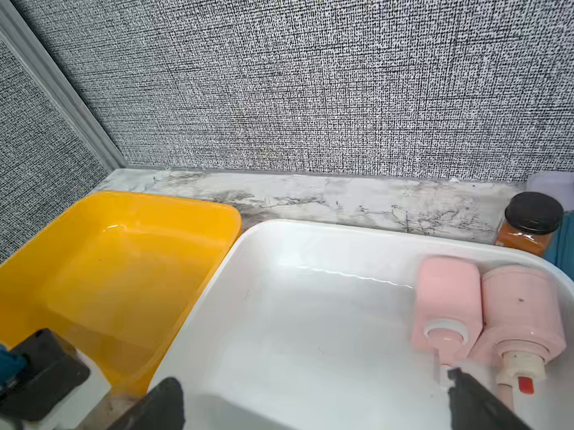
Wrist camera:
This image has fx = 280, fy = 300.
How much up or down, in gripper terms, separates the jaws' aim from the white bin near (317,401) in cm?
down: 18.2 cm

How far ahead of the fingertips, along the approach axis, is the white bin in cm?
~12.3 cm

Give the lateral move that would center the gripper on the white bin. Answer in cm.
right: 0.2 cm

